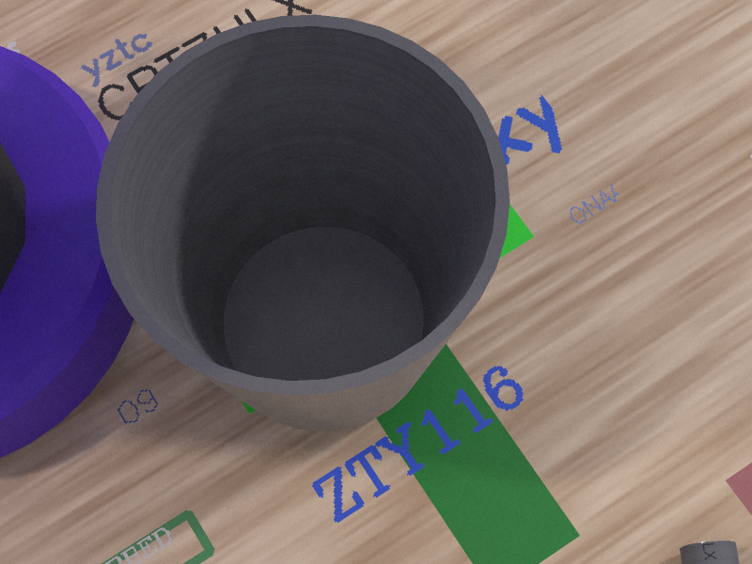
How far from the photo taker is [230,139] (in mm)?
308

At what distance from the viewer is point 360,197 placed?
0.34m

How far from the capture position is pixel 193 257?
0.32m

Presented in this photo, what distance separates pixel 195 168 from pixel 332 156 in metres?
0.04

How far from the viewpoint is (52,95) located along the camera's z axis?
1.108ft

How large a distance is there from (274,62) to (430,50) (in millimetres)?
101

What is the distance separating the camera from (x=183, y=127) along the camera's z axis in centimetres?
29.1

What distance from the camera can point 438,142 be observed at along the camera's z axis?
29.4 centimetres

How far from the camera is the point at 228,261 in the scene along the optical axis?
344 millimetres

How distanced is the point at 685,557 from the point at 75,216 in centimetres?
18.1

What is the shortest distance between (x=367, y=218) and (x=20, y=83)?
102mm

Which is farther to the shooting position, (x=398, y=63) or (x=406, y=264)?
(x=406, y=264)

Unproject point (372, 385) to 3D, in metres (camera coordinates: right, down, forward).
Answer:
(-0.001, 0.022, 0.259)

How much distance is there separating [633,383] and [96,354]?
0.15 m

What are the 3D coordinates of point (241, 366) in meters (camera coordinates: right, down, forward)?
(-0.037, 0.023, 0.343)

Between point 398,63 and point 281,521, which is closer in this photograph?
point 398,63

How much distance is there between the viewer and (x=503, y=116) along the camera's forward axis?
373mm

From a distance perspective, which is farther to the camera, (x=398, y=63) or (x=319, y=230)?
(x=319, y=230)

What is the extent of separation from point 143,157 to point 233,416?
0.09 m

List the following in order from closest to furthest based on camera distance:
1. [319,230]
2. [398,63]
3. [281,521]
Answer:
[398,63]
[281,521]
[319,230]

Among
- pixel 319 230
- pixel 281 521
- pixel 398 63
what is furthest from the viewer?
pixel 319 230

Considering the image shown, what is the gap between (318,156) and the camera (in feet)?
1.07

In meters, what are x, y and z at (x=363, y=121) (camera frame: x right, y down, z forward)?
(-0.003, -0.040, 0.308)
